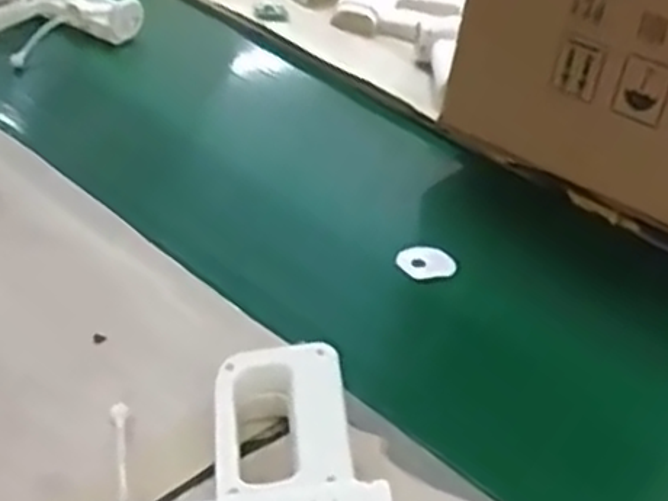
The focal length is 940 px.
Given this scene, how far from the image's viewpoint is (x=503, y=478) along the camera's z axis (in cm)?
85.6

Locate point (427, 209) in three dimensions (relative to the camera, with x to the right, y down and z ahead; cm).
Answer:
(10.8, -4.5, 109.5)

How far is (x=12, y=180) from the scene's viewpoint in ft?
2.77

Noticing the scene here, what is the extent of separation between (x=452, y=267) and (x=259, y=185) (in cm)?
55.9

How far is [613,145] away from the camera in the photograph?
0.87 metres

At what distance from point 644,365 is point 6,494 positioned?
1.877 ft

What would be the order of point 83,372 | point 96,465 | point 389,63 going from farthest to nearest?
point 389,63 → point 83,372 → point 96,465

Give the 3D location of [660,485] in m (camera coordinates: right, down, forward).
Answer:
(0.311, 0.225, 0.878)

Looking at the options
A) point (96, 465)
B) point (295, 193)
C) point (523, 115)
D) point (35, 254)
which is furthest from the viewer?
point (295, 193)

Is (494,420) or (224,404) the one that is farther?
(494,420)

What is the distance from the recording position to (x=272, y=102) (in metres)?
1.41

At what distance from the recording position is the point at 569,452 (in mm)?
864

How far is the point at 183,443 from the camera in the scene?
2.135ft

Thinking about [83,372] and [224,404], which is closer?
[224,404]

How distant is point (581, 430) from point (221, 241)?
64.1cm

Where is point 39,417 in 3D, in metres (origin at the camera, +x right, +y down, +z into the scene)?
(-0.208, 0.118, 0.649)

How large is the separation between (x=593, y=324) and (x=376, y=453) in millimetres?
306

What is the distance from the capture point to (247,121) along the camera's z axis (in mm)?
1414

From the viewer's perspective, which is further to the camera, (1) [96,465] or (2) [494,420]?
(2) [494,420]

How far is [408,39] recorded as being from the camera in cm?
130.0

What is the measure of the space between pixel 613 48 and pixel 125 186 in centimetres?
76.0

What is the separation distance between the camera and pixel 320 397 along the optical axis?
589 millimetres

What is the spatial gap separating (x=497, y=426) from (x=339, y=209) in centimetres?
55.7
